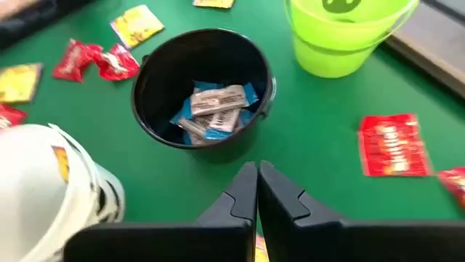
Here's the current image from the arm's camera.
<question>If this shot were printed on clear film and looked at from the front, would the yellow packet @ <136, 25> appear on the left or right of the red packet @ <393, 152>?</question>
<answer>left</answer>
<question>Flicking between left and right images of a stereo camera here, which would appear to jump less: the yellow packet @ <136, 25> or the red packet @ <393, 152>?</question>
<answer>the yellow packet</answer>
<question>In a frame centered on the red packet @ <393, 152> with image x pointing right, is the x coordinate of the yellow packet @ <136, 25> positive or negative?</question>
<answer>negative</answer>
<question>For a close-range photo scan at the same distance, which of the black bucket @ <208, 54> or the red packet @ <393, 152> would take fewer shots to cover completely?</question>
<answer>the red packet</answer>
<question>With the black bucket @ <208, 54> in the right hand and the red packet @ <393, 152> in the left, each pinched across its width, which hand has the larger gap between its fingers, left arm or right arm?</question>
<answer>right arm</answer>
